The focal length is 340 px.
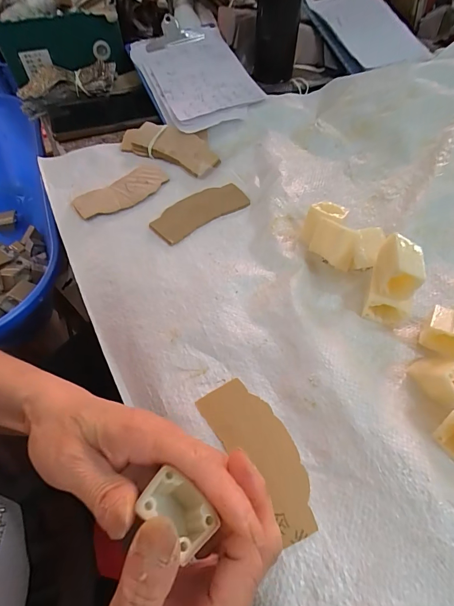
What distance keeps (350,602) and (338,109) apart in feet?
1.80

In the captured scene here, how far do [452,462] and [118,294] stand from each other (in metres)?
0.30

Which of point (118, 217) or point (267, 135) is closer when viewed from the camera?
point (118, 217)

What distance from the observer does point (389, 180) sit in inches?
16.13

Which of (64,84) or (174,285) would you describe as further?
(64,84)

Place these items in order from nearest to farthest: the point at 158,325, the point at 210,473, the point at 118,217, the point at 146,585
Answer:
the point at 146,585 < the point at 210,473 < the point at 158,325 < the point at 118,217

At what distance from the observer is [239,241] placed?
0.36 metres

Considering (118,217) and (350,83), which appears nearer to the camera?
(118,217)

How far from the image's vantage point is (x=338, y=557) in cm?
21.0

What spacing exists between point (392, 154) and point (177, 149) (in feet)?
0.89

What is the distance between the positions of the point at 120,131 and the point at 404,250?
0.39m

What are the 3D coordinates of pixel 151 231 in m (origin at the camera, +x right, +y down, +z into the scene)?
(-0.080, -0.076, 0.359)

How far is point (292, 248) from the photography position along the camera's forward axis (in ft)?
1.13

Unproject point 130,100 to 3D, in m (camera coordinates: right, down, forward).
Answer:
(-0.146, -0.307, 0.513)

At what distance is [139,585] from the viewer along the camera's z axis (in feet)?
0.43

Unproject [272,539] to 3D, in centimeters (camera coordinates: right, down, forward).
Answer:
(2.2, 11.7, 16.8)

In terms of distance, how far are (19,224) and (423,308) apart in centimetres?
78.2

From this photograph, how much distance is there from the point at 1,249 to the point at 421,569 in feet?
1.93

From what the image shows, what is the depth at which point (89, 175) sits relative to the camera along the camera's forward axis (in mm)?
411

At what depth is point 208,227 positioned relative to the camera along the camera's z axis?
14.54 inches

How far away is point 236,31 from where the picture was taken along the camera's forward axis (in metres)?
0.53

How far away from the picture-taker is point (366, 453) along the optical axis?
23.0cm

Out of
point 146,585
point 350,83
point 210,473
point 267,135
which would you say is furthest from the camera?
point 350,83
